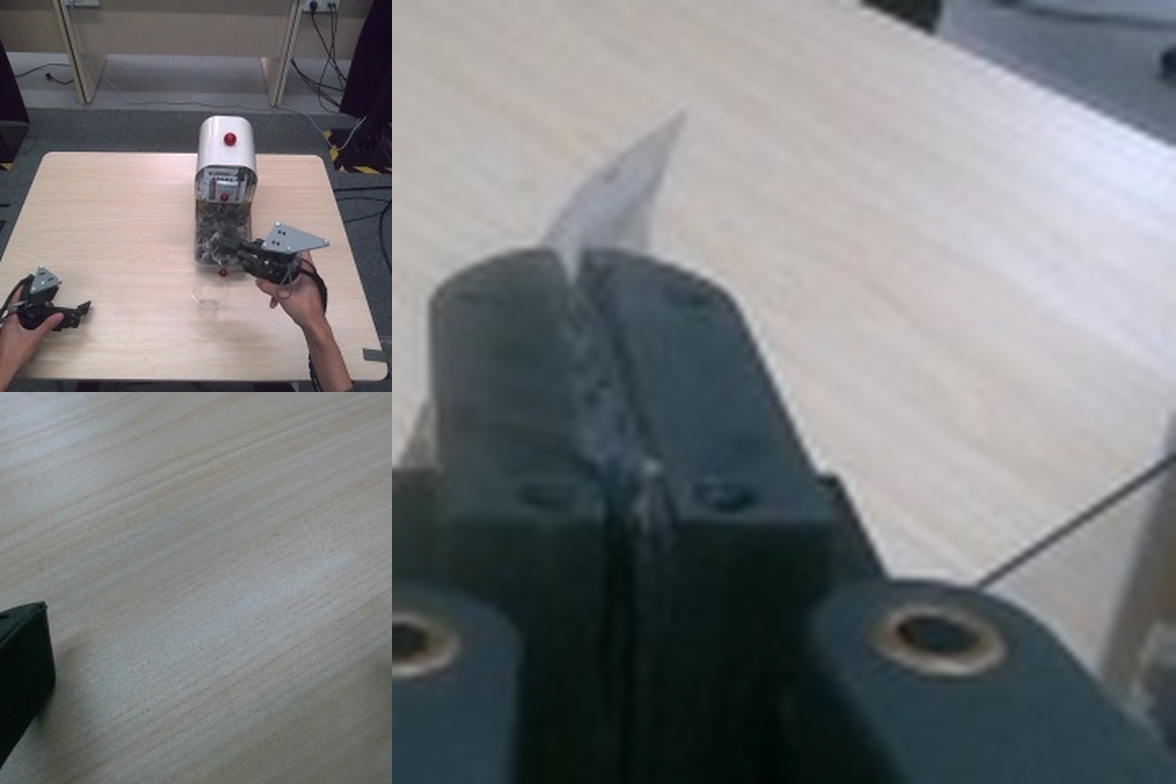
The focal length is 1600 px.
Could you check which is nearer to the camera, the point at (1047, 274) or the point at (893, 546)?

the point at (893, 546)

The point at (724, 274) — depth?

about 46.0cm

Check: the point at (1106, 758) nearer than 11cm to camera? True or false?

true

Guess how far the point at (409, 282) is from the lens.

about 43.3cm

